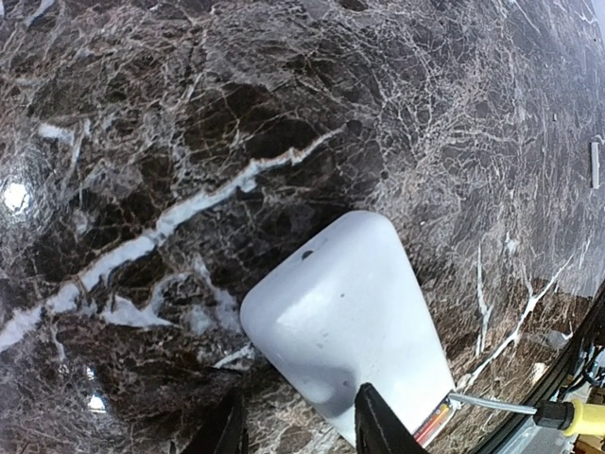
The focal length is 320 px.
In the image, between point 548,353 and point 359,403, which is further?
point 548,353

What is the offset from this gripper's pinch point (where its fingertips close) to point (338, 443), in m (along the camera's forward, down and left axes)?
(0.031, 0.042, -0.017)

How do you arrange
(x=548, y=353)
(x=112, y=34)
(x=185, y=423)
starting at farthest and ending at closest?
1. (x=548, y=353)
2. (x=185, y=423)
3. (x=112, y=34)

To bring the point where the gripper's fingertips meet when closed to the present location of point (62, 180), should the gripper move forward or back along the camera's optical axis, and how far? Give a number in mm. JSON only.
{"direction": "back", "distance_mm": 22}

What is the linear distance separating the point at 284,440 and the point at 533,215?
0.638 feet

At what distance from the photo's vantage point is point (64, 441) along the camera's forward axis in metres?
0.074

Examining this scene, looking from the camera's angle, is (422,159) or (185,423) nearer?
(185,423)

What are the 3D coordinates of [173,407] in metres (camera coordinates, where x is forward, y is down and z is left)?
(0.090, 0.059, 0.040)

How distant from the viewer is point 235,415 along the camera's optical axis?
3.04 inches

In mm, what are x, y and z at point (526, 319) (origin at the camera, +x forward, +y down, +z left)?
(186, 66, -167)

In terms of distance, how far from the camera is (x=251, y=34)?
0.285ft

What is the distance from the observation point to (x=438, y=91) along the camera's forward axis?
0.398 ft

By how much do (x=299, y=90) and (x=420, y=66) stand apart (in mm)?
59

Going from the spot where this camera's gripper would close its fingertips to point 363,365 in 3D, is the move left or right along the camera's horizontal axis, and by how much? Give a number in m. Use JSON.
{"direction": "right", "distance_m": 0.019}

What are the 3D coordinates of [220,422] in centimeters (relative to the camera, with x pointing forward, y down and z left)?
(7.0, 4.8, 1.8)

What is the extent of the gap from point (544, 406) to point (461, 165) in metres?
0.122

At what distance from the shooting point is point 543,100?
169 mm

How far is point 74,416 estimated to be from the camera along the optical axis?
0.076 metres

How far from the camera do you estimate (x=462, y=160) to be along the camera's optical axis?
13.2 cm

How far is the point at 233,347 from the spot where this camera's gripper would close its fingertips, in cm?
2.7

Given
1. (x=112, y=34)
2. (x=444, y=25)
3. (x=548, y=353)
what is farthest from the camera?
(x=548, y=353)

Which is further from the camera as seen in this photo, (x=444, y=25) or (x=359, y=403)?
(x=444, y=25)

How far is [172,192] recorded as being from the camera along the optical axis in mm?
84

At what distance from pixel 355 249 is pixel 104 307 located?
73 millimetres

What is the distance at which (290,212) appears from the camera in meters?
0.100

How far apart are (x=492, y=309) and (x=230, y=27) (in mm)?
187
